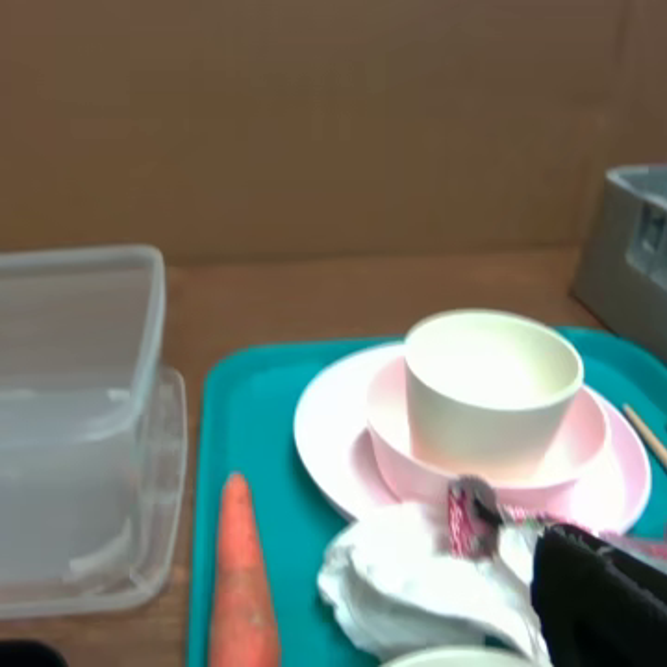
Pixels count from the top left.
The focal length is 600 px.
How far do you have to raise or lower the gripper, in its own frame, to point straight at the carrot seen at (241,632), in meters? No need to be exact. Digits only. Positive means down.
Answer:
0.13
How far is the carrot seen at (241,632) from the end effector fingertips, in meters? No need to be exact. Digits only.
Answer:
0.16
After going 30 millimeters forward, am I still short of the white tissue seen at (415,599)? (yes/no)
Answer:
yes
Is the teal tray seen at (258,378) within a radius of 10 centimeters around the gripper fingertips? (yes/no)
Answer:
no
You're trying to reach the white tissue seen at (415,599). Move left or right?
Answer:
right
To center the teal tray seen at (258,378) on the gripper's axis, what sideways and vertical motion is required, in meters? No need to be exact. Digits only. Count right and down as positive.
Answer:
(0.01, 0.14)
